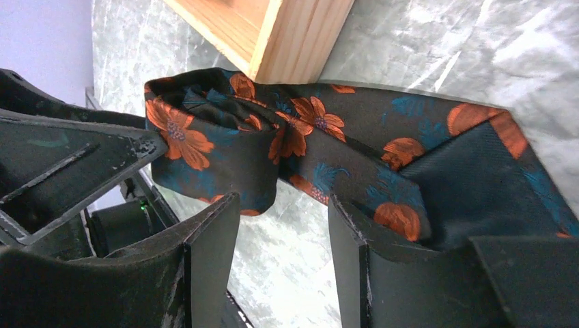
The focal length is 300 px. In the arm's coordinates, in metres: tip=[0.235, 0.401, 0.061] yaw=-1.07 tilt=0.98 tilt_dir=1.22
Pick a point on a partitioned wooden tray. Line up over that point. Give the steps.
Partitioned wooden tray: pixel (274, 35)
Going straight down, the gripper lands at: (322, 187)
Error right in the image ≈ 0.000 m
Error up in the image ≈ 0.077 m
Image right, in the arm's axes = (cos(yaw), sin(yaw)) = (cos(-1.07), sin(-1.07)) = (0.480, -0.877)
Image up, in the arm's axes = (-sin(yaw), cos(yaw)) = (0.877, 0.480)
Move = error right × image right + error up × image up = 0.000 × (0.480, -0.877) + 0.077 × (0.877, 0.480) = (0.068, 0.037) m
Goal = tip + move = (0.235, 0.401) + (0.068, 0.037) = (0.303, 0.438) m
Distance to move = √(0.068² + 0.037²) = 0.077 m
Lined up to begin with (within 0.02 m)? 0.077 ≥ 0.02, so no
